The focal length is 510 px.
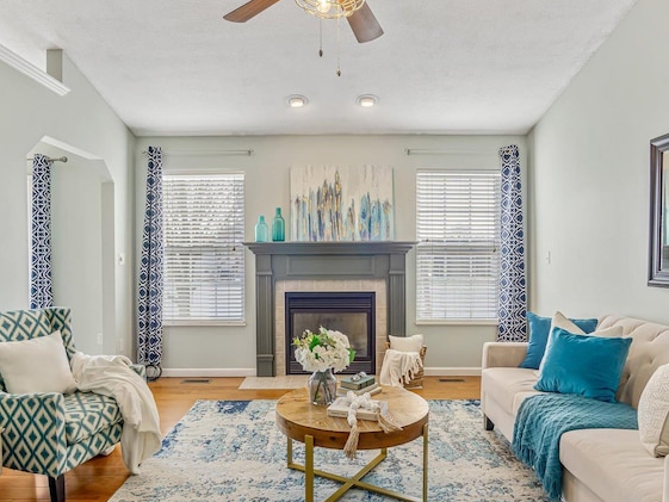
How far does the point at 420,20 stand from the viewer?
369 centimetres

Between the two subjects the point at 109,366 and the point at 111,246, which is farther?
the point at 111,246

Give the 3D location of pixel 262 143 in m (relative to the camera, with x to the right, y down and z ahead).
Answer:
(-0.77, -1.15, 5.48)

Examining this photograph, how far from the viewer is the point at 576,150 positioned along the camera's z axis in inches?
171

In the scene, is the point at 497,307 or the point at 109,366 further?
the point at 497,307

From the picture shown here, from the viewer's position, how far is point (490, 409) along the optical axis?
143 inches

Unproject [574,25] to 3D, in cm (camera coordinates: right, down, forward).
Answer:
(172, -161, 369)

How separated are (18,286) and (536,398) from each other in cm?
345

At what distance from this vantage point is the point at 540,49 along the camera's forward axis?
157 inches

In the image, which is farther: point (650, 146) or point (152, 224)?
point (152, 224)

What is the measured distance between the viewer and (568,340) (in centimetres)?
304

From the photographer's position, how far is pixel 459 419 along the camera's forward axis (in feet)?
13.1

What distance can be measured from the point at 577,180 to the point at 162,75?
3616mm

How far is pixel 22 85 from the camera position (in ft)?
11.6

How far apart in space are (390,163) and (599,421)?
3528mm

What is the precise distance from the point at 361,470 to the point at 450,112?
3479 mm

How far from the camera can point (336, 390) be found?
9.73 ft

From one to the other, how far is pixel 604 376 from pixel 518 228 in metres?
2.68

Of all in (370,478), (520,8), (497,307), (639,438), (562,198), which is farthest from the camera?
(497,307)

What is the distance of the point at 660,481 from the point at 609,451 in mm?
258

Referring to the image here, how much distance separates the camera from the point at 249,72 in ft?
14.2

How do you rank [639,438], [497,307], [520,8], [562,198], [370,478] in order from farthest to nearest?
1. [497,307]
2. [562,198]
3. [520,8]
4. [370,478]
5. [639,438]

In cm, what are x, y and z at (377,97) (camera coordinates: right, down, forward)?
(40, -142, 473)
